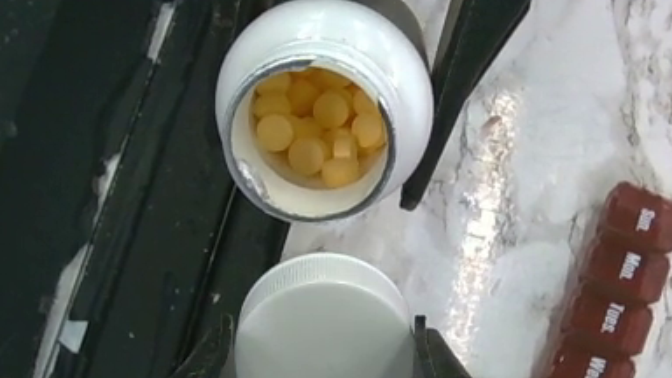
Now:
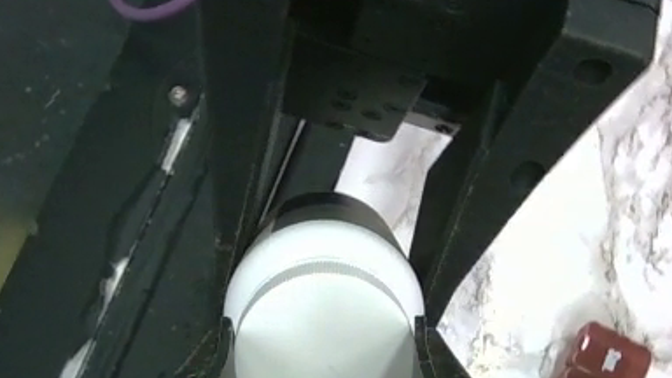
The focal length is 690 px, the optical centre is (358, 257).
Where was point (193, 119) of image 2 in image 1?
[176, 4]
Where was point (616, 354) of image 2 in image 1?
[650, 213]
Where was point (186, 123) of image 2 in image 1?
[169, 8]
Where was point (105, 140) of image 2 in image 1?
[82, 31]
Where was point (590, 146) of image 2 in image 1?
[602, 7]
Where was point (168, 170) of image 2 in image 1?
[155, 59]
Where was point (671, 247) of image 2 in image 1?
out of view
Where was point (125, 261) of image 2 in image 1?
[116, 158]
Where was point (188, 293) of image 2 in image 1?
[188, 186]
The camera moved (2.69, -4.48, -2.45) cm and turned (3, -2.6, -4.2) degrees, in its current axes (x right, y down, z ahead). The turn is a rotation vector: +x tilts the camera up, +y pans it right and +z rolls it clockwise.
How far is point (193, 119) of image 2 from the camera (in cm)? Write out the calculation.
In image 1: (176, 4)
Lens distortion: small
Corrected for the turn = (176, 4) rotated by (-3, 2.6, 4.2) degrees = (229, 35)
Shift in y = 35 - 119 = -84 px
Pixels from centre = 35 - 257 = -222 px
Depth = (focal length * move down - pixels from centre * move ahead) / shift = (690 * (-4.48) - (-222) * (-2.45)) / (-84) = (-3091.2 - 543.9) / (-84) = -3635.1 / (-84) = 43.3 cm
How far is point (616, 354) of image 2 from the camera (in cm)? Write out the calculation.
In image 1: (650, 213)
Lens distortion: small
Corrected for the turn = (650, 213) rotated by (-3, 2.6, 4.2) degrees = (688, 272)
Shift in y = 272 - 354 = -82 px
Pixels from centre = 272 - 257 = 15 px
Depth = (focal length * move down - pixels from centre * move ahead) / shift = (690 * (-4.48) - 15 * (-2.45)) / (-82) = (-3091.2 - (-36.75)) / (-82) = -3054.45 / (-82) = 37.2 cm
